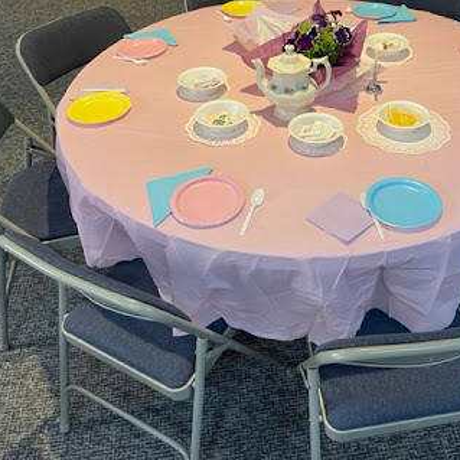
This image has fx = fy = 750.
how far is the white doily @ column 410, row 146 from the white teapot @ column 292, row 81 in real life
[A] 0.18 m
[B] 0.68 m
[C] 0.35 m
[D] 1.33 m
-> C
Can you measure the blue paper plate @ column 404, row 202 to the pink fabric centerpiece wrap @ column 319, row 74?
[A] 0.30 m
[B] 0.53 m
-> B
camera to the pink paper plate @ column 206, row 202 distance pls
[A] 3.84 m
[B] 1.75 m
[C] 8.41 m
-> B
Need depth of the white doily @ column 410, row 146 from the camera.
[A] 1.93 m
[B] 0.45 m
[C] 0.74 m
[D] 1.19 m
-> A
